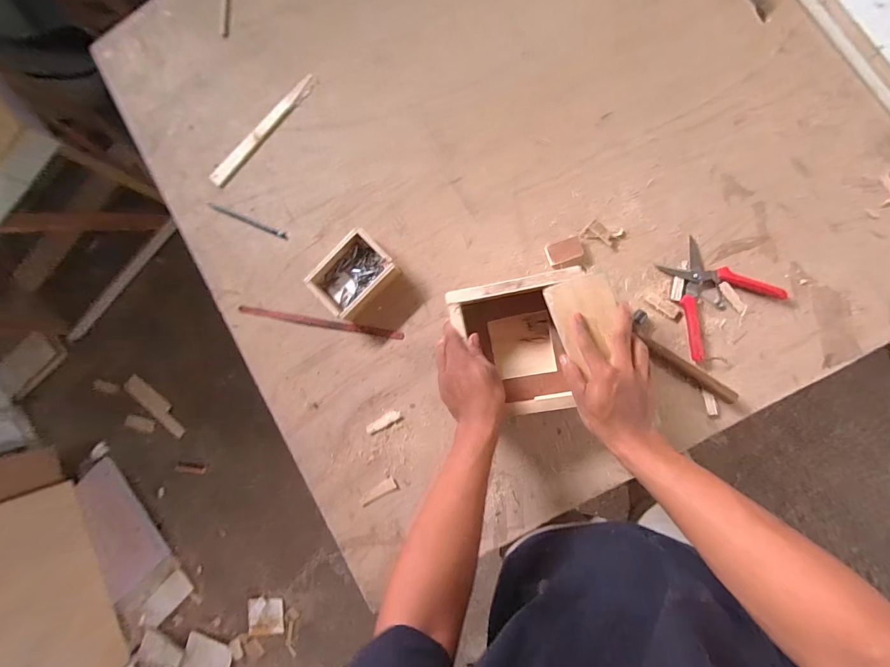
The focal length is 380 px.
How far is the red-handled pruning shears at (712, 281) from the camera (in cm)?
57.5
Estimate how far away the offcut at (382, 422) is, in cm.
64.0
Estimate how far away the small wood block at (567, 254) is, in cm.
60.9
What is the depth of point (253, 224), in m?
0.69
